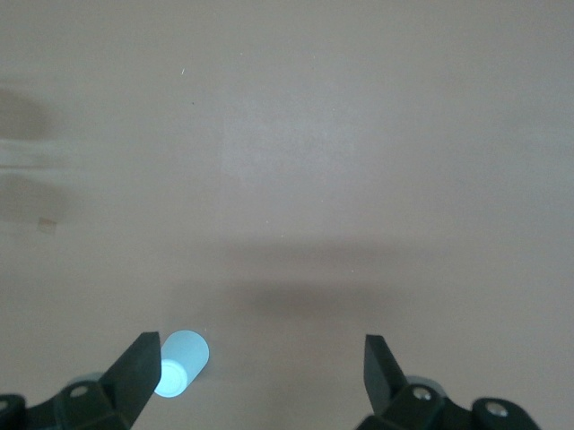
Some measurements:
If you measured straight from the point at x=102, y=64 to the point at x=135, y=198 with a ruler, what would you get? (Unit: millimeters) Answer in a sentence.
Answer: In the real scene, the point at x=102, y=64 and the point at x=135, y=198 are separated by 209mm, point to point.
If you measured straight from the point at x=346, y=152 to the point at x=2, y=137 with a ruler, what would you get? (Unit: millimeters) Answer in a sentence.
Answer: In the real scene, the point at x=346, y=152 and the point at x=2, y=137 are separated by 538mm, point to point.
If you measured straight from the point at x=416, y=17 to the point at x=243, y=386 with a ruler, what would you get? (Unit: millimeters) Answer in a sentence.
Answer: In the real scene, the point at x=416, y=17 and the point at x=243, y=386 are separated by 638mm, point to point.
How far does the point at x=2, y=137 lie from the point of view of this shot? (Unit: millimeters) Answer in a sentence.
Answer: The estimated depth of the point at x=2, y=137 from the camera is 539mm.
i need the depth for the point at x=243, y=386
(Unit: millimeters) Answer in a sentence.
Answer: The point at x=243, y=386 sits 574mm from the camera.
I want to know how far the point at x=346, y=152 is from the camera. (Unit: millimeters) Answer in a sentence.
Answer: The image puts the point at x=346, y=152 at a depth of 530mm.
How far into the scene is the point at x=416, y=17, counting from the camera? (Unit: millimeters) Answer in a sentence.
Answer: Seen from the camera, the point at x=416, y=17 lies at a depth of 507mm.
